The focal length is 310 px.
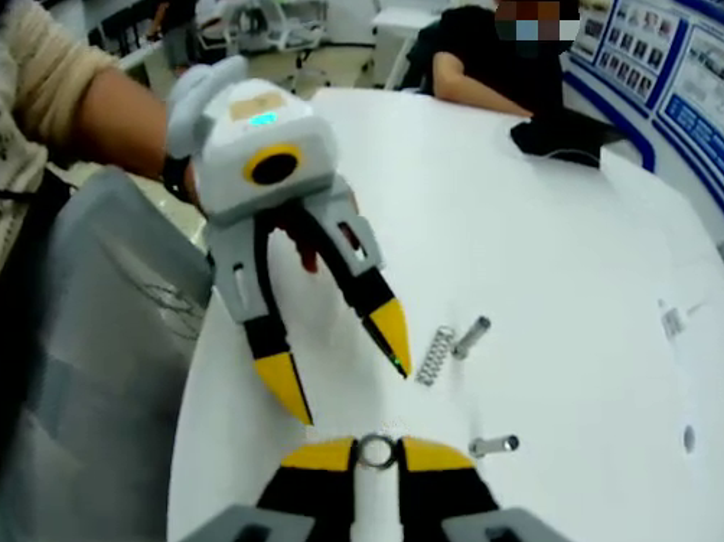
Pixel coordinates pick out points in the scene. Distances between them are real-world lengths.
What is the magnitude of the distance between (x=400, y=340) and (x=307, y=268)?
0.097 meters

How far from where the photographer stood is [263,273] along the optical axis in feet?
0.563

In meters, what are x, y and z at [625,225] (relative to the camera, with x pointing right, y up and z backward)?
(0.458, 0.092, -0.380)

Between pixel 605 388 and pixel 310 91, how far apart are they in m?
2.790

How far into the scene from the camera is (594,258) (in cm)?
32.5

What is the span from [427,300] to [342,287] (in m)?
0.122

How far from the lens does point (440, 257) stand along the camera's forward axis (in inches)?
12.17

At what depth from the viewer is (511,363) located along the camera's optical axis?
242 mm

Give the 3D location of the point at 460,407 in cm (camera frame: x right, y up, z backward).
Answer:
(8.0, -11.1, -22.0)

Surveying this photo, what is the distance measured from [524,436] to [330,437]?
0.163 metres

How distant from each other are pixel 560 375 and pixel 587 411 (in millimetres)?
51

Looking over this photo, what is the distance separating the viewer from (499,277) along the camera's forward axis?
0.977 feet

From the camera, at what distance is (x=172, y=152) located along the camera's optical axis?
118mm

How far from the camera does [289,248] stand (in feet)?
1.013

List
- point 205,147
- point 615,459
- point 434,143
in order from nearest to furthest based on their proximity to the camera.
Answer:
point 205,147 < point 615,459 < point 434,143

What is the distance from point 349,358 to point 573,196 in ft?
1.439

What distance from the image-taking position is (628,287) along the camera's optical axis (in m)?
0.300

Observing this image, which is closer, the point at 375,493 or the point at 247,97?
the point at 247,97

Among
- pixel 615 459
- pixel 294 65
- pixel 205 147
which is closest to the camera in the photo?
pixel 205 147

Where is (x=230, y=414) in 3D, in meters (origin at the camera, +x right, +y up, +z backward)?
(-0.109, -0.114, -0.210)

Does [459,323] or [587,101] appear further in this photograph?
[587,101]

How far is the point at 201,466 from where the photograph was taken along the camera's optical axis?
0.181m
